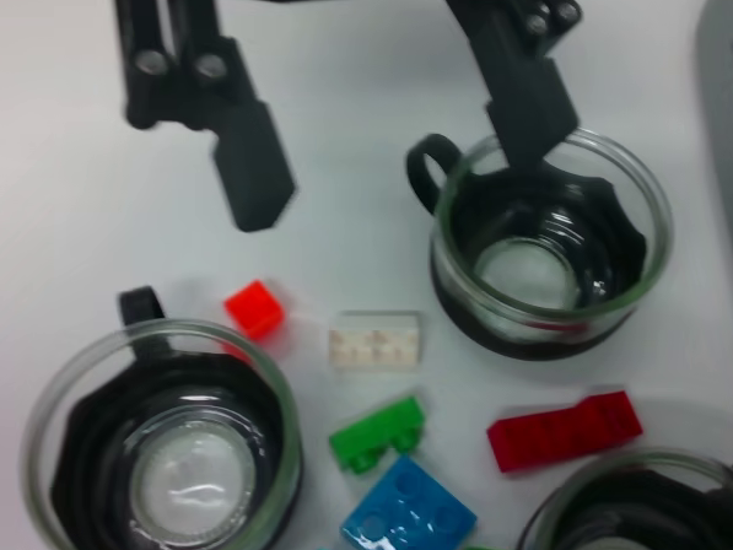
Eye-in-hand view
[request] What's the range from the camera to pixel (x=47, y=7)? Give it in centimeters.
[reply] Its depth is about 35.1 cm.
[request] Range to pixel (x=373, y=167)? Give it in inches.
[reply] Looks like 12.1 in.
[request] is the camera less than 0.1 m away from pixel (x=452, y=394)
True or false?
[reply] false
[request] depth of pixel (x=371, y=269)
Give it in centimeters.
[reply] Close to 28.5 cm.
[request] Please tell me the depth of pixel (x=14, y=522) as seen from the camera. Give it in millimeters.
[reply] Approximately 242 mm.
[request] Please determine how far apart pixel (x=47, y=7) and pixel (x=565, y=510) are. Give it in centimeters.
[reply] The distance is about 31.3 cm.
